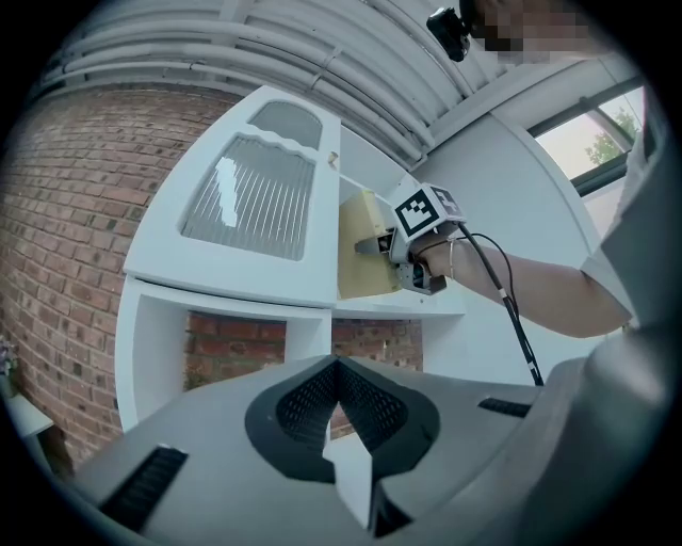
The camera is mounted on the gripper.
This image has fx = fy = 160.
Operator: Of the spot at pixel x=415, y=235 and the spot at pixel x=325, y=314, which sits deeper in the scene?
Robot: The spot at pixel x=325, y=314.
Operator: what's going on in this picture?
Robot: a person using a hand-held gripper with a black and white marker on it is holding a yellowish, boxy object at a white cabinet with a ribbed glass door, next to a brick wall.
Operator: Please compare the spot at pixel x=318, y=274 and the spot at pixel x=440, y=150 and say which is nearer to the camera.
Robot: The spot at pixel x=318, y=274.
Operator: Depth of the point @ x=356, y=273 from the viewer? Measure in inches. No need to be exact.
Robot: 13 inches.
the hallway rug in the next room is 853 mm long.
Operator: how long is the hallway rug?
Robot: 853 mm
